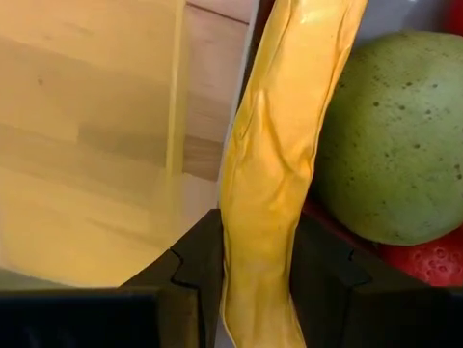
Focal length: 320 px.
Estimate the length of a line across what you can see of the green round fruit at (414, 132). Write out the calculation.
Physical size: about 6.9 cm
Edge pixels: (382, 242), (444, 34)
Apparent size = sqrt((444 - 382)^2 + (242 - 34)^2) = 217 px
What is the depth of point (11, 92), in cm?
16.3
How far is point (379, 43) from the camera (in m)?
0.104
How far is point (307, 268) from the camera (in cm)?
8.0
